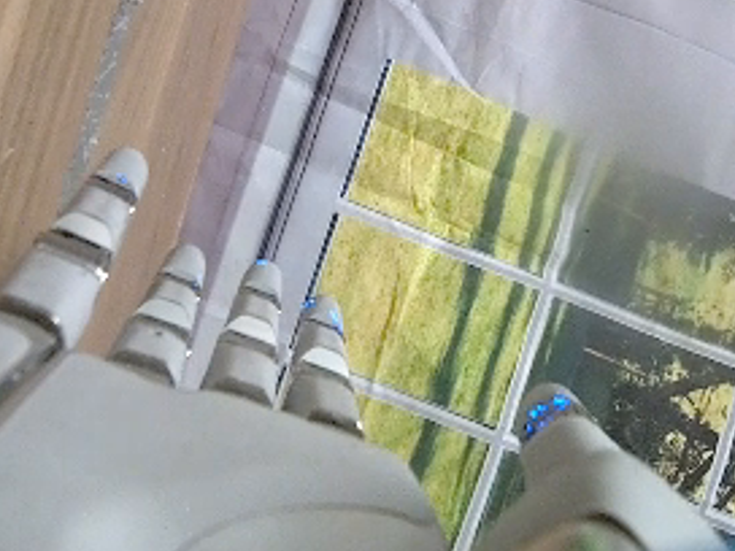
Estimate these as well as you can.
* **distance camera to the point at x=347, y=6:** 51.4 cm
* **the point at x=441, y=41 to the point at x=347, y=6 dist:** 8.6 cm
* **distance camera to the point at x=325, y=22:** 51.3 cm
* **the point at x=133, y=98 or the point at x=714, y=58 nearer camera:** the point at x=133, y=98
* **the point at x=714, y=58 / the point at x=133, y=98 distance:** 48.7 cm
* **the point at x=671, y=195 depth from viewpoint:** 54.5 cm
